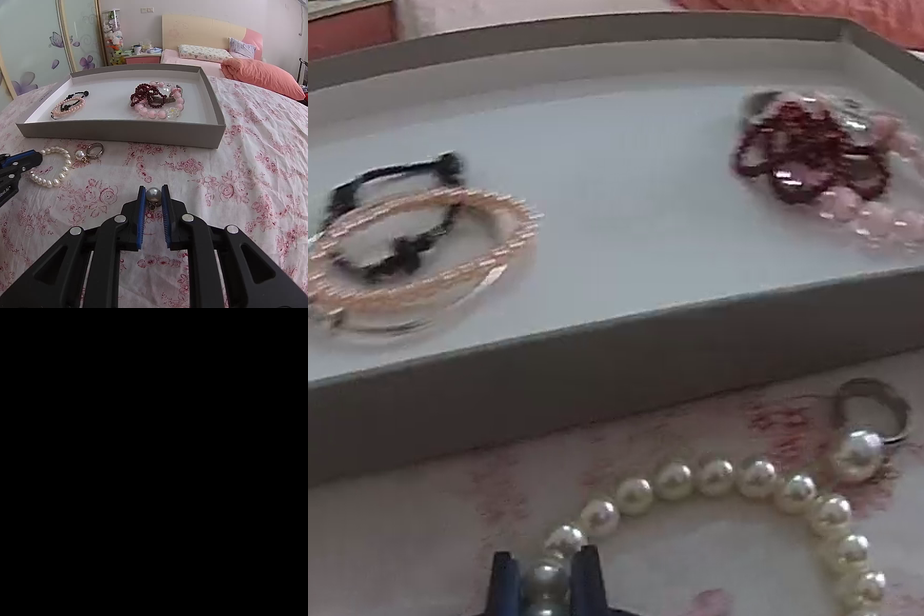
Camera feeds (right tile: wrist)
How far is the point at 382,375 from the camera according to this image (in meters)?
0.117

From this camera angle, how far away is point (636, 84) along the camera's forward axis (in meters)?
0.299

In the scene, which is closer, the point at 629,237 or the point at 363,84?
the point at 629,237

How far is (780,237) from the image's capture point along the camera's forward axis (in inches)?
8.32

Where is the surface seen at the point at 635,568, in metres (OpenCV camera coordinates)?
(0.005, 0.053, 0.125)

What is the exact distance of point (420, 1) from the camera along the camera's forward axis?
146.7 cm

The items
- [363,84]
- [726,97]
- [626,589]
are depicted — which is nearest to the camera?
[626,589]

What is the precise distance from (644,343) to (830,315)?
0.154 ft

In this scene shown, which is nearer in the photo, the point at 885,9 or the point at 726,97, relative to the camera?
the point at 726,97

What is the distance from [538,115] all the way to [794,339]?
0.170 metres

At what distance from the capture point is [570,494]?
0.453 feet

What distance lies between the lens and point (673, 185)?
0.233 meters

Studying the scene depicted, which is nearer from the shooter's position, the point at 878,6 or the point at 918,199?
the point at 918,199

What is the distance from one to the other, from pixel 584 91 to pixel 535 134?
0.047m

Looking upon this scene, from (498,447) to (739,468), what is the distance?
0.184 ft

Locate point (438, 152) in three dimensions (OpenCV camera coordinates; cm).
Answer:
(-6.9, -6.5, 25.0)

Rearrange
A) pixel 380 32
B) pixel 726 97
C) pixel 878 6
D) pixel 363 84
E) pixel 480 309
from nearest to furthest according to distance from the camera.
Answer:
pixel 480 309 < pixel 363 84 < pixel 726 97 < pixel 878 6 < pixel 380 32

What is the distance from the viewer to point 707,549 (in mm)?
129

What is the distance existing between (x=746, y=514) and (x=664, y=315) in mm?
48

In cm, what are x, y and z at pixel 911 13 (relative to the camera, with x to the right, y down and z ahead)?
(56.6, -57.6, 104.9)

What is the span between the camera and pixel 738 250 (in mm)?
205

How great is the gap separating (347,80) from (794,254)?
20.8 centimetres

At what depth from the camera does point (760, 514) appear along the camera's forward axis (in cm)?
13.6
